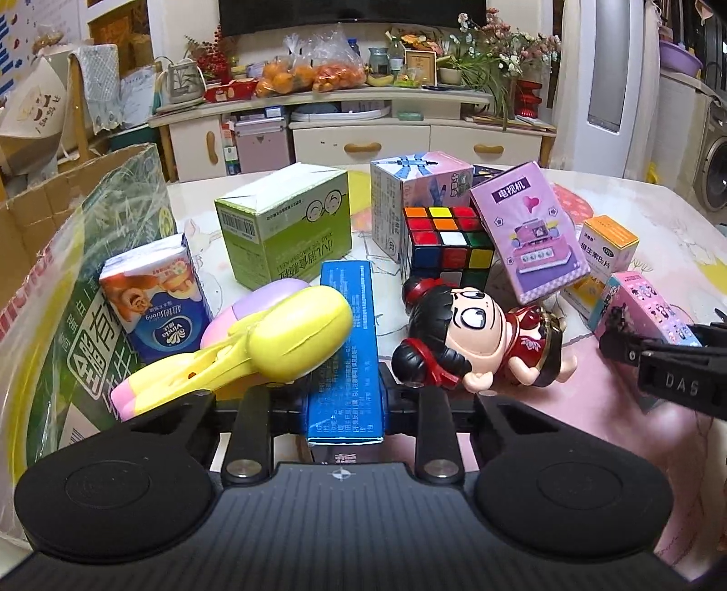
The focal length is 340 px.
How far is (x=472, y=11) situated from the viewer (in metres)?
1.042

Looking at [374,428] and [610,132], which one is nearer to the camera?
[374,428]

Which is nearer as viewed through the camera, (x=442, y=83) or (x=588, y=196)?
(x=588, y=196)

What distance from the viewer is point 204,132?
121.7cm

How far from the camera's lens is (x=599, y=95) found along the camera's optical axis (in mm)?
940

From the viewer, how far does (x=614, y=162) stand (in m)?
1.055

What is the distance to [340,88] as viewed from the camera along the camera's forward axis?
1.141 meters

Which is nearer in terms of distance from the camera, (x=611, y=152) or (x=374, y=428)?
(x=374, y=428)

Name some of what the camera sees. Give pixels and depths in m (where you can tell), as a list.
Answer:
- plastic-lined cardboard box (68,273)
- red dress (527,350): 0.154 m
- long blue box (348,346)
- tissue pack (155,296)
- green box (286,227)

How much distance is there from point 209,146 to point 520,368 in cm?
143.5

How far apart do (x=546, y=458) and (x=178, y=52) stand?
184.9cm

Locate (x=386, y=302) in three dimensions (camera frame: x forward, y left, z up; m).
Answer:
(0.226, -0.028, -0.009)

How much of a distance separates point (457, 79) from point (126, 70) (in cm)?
163.5

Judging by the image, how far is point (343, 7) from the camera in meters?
1.085

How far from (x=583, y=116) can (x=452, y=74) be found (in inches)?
23.68

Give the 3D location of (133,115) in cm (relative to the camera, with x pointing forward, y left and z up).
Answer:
(126.6, 104.3, 85.5)

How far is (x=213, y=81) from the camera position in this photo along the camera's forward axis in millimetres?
1213

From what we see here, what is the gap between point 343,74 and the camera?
1.083 m
